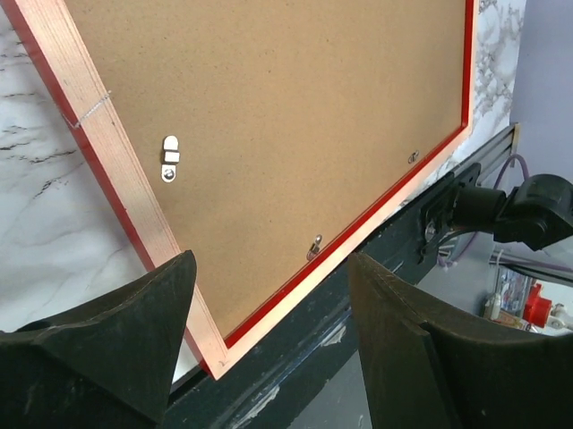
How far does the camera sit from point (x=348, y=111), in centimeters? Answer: 27.6 cm
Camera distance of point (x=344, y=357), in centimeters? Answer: 38.4 cm
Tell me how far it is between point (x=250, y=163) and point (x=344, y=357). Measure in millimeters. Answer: 265 mm
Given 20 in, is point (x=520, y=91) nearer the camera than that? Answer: No
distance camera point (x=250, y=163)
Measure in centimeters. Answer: 21.6 cm
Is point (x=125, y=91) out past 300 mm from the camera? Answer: No
